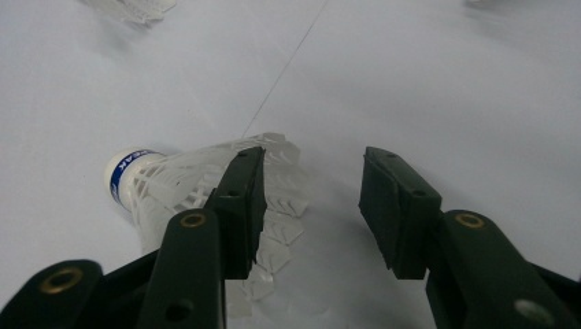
Pixel <211, 17> lies at roughly 17 cm from the camera.
When pixel <413, 158> and pixel <54, 129> are compared by distance to the camera, the closer is pixel <413, 158>.
Relative to the camera, pixel <406, 87> sits at a depth of 13 cm.
Seen from the camera, pixel <333, 276> lies at a depth of 11 cm.
The camera is separated from pixel <483, 100> by 12 cm.
